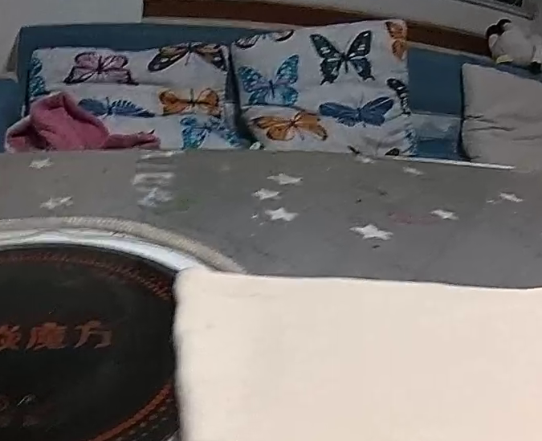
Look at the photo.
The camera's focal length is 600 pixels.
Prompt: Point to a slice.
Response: not in the image

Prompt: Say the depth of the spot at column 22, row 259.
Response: around 36.8cm

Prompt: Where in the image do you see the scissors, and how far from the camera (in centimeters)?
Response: no scissors in this image

